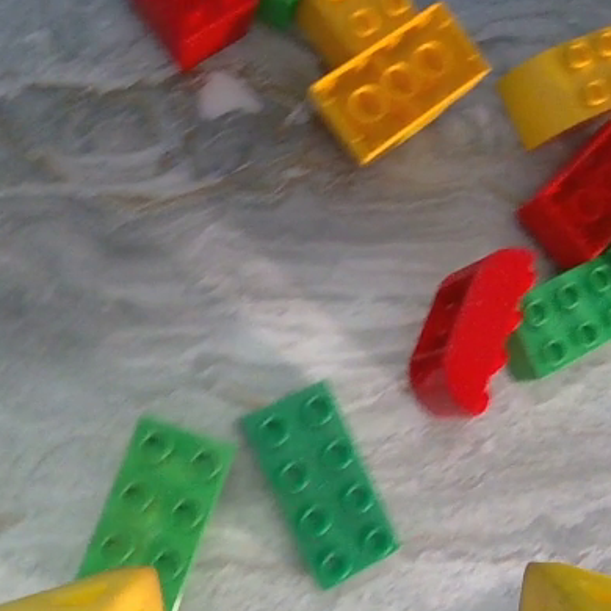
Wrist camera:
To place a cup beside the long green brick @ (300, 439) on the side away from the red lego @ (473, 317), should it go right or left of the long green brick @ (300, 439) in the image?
Left.

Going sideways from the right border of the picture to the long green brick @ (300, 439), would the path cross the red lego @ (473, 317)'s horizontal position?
Yes.

